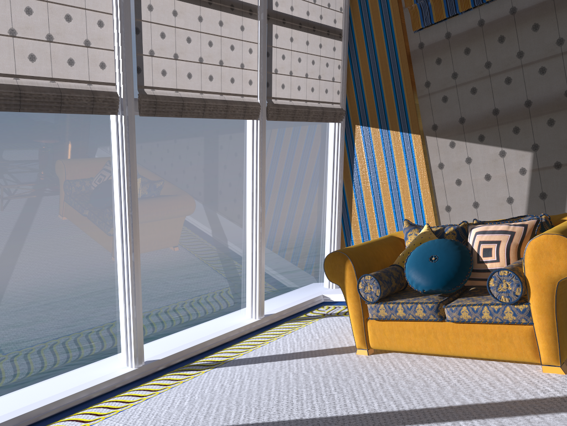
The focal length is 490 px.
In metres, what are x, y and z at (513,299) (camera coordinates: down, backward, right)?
(0.48, -2.93, 1.30)

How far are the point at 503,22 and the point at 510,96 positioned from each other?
716 millimetres

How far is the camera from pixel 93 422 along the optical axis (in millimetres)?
3328

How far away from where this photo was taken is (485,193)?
5116 mm

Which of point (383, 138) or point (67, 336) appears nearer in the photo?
point (383, 138)

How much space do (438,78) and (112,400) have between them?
14.4ft

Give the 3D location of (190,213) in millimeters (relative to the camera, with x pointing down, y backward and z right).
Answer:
(-248, -27653, -5849)

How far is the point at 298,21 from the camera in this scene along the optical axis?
5235mm

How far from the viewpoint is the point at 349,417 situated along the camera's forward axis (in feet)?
8.95

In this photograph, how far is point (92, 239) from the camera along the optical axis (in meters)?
24.6

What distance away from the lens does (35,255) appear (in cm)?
2297

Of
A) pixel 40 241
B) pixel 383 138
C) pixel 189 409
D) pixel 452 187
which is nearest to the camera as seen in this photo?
pixel 189 409

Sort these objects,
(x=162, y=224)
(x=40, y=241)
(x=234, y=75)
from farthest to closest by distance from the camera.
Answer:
(x=162, y=224)
(x=40, y=241)
(x=234, y=75)

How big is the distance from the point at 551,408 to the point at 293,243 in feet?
93.2

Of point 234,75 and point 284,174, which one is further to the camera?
point 284,174

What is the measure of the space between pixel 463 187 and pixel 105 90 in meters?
3.65

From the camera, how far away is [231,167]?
95.0ft

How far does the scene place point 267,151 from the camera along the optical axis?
30074 mm

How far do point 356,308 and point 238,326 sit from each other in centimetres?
183

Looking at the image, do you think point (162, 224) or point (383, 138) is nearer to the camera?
point (383, 138)

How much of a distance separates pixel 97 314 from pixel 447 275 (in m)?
24.4

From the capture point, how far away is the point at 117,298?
25.3 m

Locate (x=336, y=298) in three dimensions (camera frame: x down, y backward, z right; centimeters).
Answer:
(98, -600, 52)
